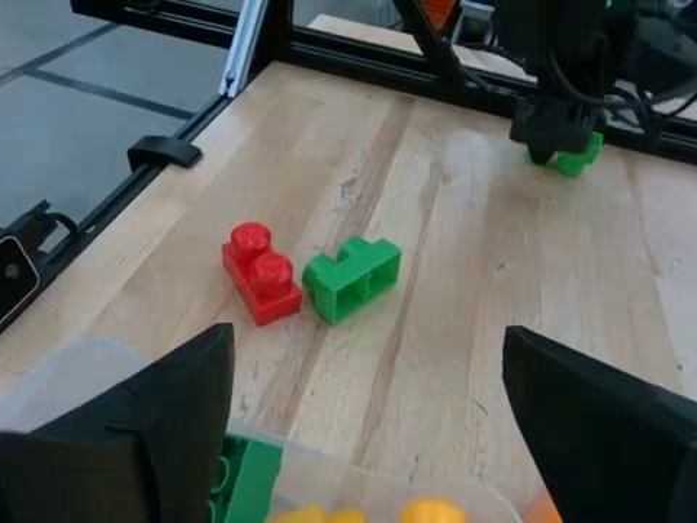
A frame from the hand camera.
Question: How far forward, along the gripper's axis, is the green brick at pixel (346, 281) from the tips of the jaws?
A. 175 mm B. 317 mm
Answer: A. 175 mm

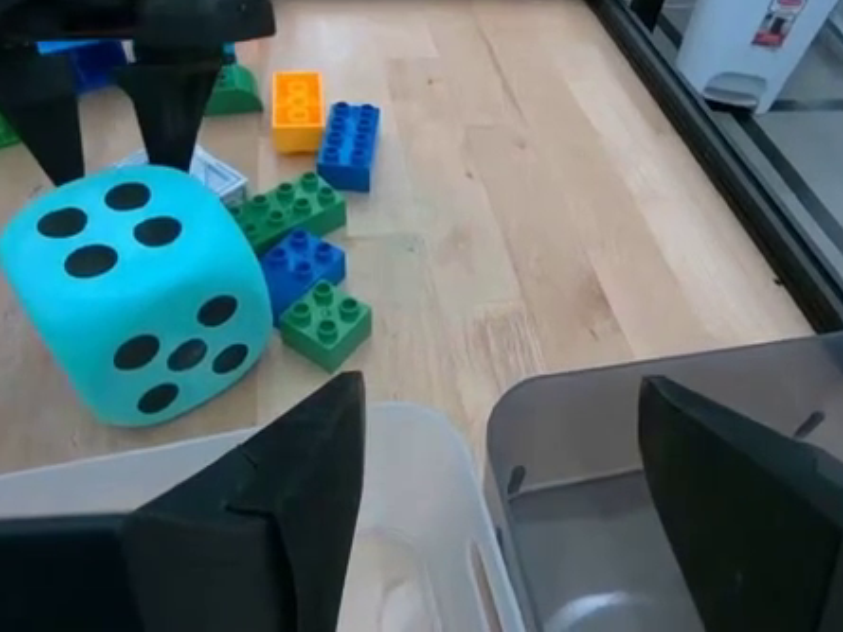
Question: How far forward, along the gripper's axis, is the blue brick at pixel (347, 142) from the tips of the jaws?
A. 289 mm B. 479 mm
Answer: A. 289 mm

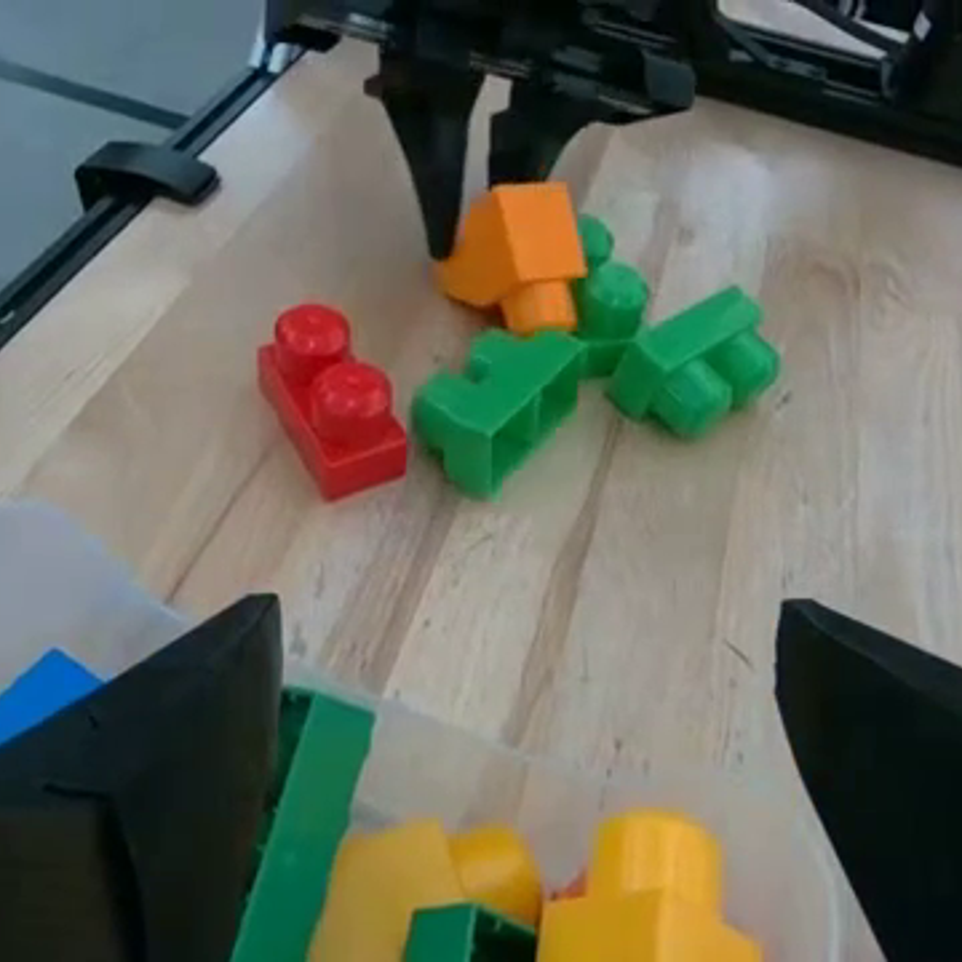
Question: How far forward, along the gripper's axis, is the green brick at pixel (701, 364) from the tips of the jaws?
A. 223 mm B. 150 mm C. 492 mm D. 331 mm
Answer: A. 223 mm

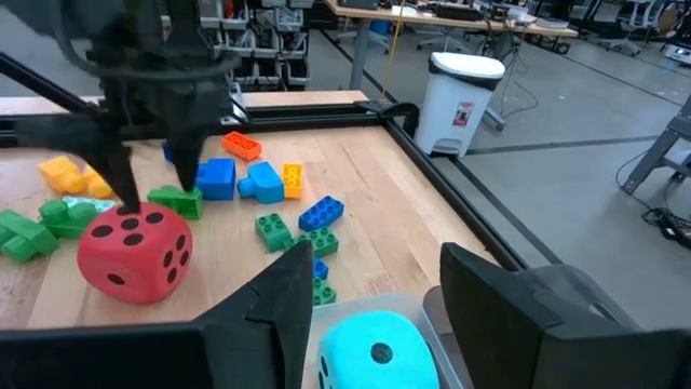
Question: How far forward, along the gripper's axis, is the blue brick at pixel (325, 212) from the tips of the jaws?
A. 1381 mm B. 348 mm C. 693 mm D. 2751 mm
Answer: B. 348 mm

